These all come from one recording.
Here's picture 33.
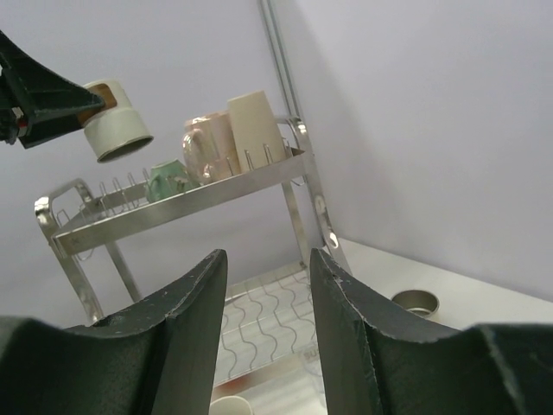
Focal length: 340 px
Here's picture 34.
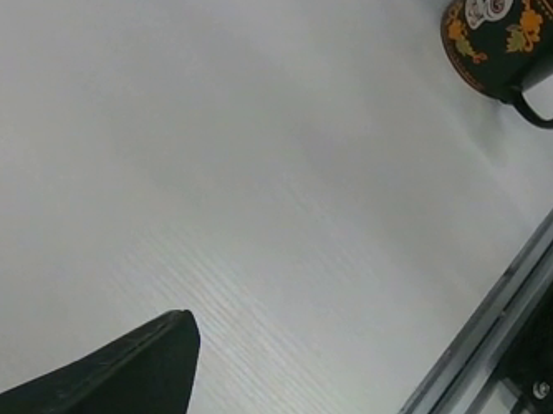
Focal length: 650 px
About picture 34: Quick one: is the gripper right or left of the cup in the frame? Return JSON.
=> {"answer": "left"}
